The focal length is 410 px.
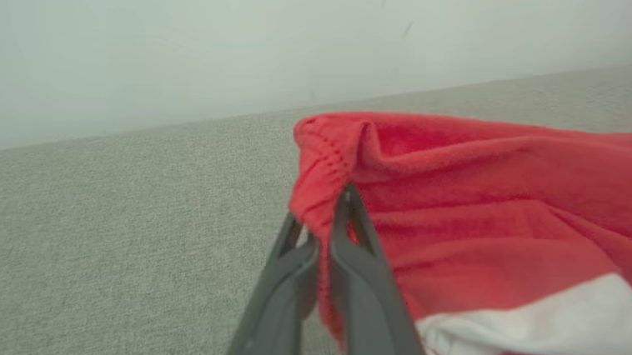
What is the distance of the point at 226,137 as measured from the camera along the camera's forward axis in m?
0.30

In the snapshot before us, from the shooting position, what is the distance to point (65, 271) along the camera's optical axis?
206mm

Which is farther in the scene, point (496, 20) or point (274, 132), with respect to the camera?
point (496, 20)

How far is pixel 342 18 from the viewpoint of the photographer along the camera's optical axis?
46.8 cm

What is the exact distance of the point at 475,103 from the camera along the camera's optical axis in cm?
34.5

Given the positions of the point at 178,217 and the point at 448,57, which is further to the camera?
the point at 448,57

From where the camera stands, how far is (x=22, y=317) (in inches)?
7.31

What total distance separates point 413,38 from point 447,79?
84mm

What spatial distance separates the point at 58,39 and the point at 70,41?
1.1 centimetres

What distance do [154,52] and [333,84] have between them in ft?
0.70

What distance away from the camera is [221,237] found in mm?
219

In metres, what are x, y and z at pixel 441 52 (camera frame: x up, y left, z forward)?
(0.163, -0.164, 0.525)

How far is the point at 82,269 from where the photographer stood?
206 mm

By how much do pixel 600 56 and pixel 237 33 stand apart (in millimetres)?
526

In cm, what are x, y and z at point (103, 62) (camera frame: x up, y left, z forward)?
(12.3, 22.7, 43.4)

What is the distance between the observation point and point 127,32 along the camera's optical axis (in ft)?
1.38

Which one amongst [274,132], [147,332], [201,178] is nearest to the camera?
[147,332]

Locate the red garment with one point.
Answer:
(578,215)
